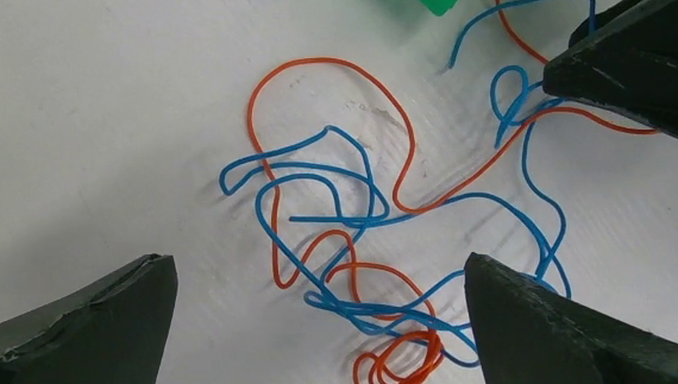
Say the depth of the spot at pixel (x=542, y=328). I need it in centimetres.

9.7 centimetres

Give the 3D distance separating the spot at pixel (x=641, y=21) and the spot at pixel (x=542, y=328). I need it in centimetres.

11.9 centimetres

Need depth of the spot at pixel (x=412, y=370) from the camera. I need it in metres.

0.210 metres

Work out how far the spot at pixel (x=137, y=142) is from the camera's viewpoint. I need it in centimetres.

19.3 centimetres

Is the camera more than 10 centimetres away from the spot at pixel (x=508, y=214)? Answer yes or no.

Yes

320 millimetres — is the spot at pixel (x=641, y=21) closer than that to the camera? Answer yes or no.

Yes

